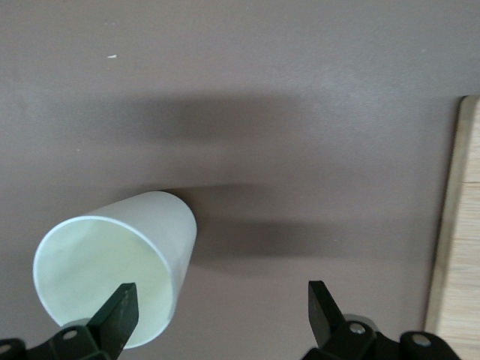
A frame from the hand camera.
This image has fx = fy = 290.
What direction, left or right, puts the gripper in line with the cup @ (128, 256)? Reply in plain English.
In the photo, the cup @ (128, 256) is found to the left of the gripper.
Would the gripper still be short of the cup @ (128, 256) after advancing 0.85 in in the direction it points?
yes
